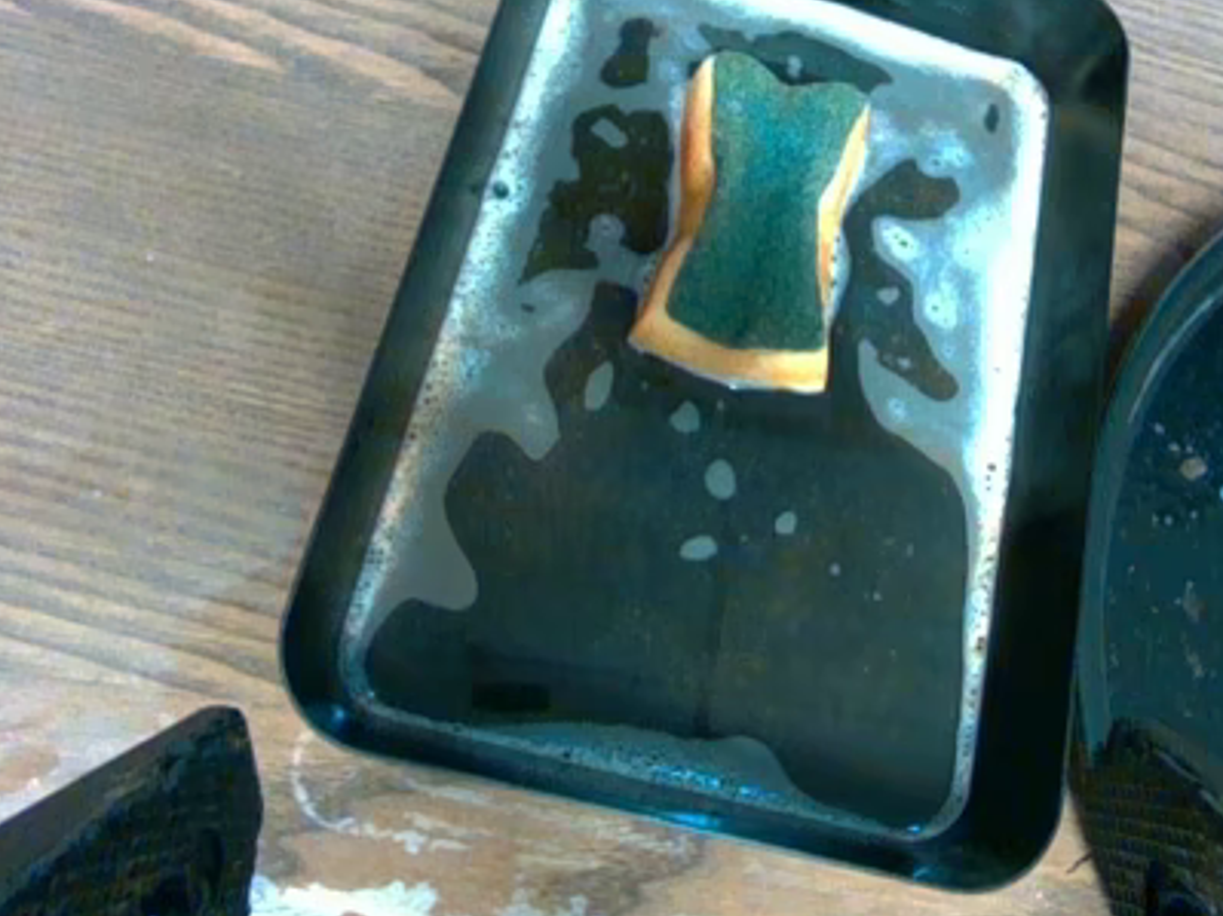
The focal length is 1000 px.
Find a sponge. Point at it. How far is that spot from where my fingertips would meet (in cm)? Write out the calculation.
Where the fingertips would meet: at (666, 764), depth ≈ 9.5 cm
Sponge: at (734, 320), depth ≈ 27.0 cm
Ahead = object depth - fingertip depth = 27.0 - 9.5 = 17.5 cm
Right of the fingertips ≈ 1.6 cm
Down from the fingertips ≈ -5.9 cm
Straight-line distance = √(ahead² + right² + down²) = √(17.5² + 1.6² + (-5.9)²) = 18.5 cm
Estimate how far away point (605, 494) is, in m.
0.28
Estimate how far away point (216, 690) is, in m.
0.25
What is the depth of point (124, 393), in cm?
26.4
